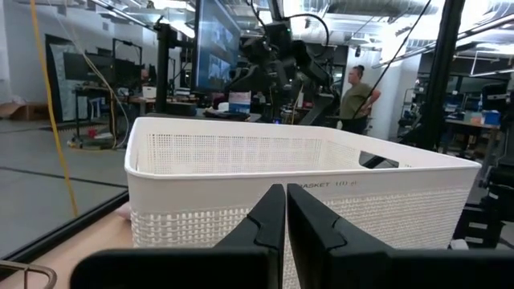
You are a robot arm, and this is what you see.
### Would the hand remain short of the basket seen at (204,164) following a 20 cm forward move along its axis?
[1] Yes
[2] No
1

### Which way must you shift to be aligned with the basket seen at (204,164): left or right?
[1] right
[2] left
2

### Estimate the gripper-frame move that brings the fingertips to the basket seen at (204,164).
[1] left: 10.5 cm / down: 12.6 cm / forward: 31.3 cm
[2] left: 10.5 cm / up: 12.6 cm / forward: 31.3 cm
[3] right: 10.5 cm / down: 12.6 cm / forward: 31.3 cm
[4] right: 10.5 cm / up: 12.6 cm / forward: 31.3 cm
1

